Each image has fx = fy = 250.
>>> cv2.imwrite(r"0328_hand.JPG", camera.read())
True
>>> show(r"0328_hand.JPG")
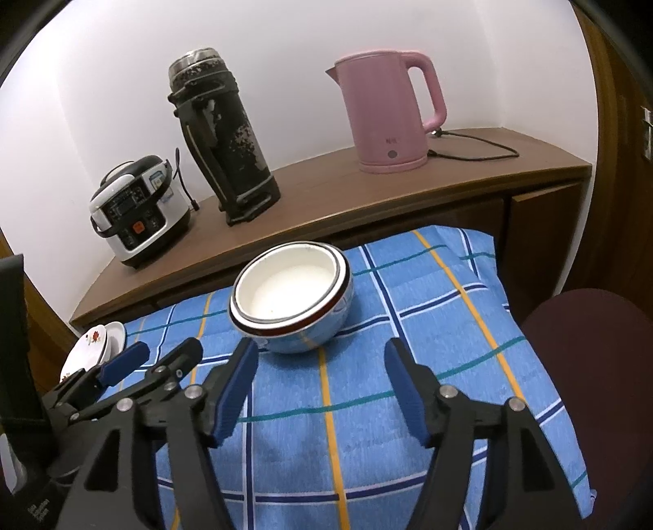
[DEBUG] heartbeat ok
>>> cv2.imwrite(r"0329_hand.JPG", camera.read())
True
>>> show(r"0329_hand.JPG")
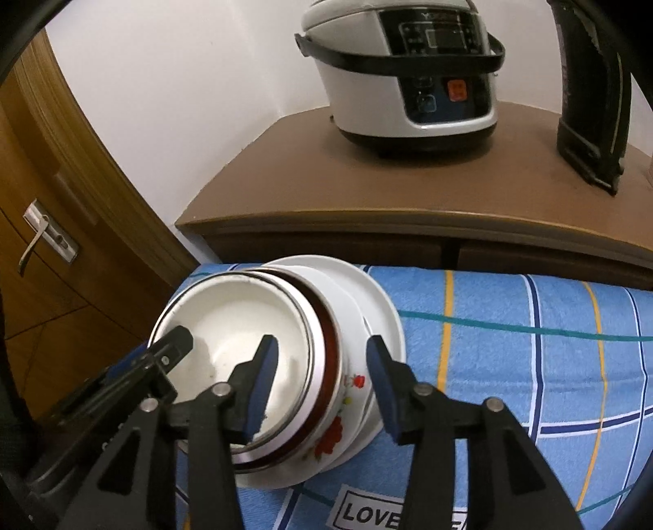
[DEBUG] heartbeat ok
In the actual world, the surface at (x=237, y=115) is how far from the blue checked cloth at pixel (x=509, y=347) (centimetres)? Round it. 56
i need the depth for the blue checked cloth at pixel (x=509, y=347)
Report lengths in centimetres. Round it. 14
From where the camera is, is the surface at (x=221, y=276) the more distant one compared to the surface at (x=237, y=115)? nope
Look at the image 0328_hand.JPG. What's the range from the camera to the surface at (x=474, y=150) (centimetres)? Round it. 42
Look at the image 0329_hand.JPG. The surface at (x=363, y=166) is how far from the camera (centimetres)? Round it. 26
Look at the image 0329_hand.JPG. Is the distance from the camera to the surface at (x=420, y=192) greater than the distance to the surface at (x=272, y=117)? nope
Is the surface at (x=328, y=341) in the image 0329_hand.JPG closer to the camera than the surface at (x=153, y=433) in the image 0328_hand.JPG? nope
